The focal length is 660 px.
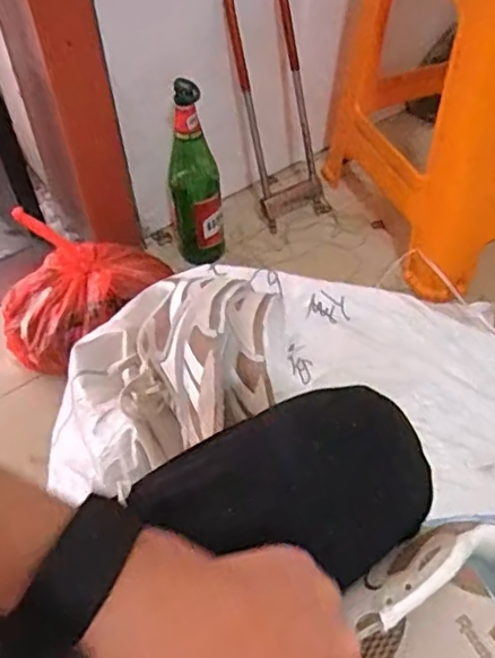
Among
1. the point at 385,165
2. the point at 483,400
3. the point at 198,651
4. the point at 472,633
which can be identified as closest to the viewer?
the point at 198,651

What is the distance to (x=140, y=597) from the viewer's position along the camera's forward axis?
8.34 inches

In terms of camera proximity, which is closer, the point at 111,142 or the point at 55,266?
the point at 55,266

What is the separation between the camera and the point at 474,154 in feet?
2.660

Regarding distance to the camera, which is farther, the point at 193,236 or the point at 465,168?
the point at 193,236

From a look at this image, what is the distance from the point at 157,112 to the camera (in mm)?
1011

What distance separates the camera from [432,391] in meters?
0.736

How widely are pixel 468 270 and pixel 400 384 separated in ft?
0.946

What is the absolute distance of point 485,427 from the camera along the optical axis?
751 mm

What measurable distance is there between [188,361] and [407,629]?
0.373 metres

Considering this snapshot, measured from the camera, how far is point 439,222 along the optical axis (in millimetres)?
903

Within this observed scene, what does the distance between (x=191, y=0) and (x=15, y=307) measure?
491 mm

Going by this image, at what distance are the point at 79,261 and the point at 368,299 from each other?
39.0cm

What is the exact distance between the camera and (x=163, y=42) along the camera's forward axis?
3.172 feet

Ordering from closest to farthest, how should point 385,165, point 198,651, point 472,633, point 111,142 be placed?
point 198,651 → point 472,633 → point 111,142 → point 385,165

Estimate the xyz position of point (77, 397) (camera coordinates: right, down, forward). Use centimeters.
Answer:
(-17.6, 7.1, 71.3)

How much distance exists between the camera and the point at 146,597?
0.697ft

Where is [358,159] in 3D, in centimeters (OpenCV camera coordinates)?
(19.7, -30.0, 114.4)

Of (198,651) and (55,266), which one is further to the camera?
(55,266)

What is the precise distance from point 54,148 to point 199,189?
27.6 centimetres

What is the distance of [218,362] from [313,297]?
213mm

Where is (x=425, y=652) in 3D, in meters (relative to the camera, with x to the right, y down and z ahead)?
(0.081, 0.147, 0.298)

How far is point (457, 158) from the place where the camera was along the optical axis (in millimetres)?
819
